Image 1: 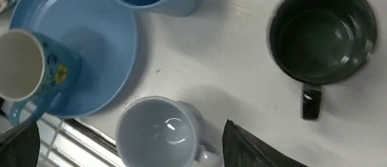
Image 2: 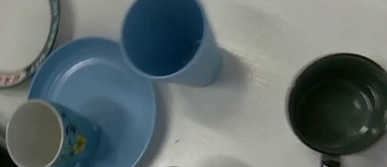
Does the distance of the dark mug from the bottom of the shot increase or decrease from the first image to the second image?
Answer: decrease
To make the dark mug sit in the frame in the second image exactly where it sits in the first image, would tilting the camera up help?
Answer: no
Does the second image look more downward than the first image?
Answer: no
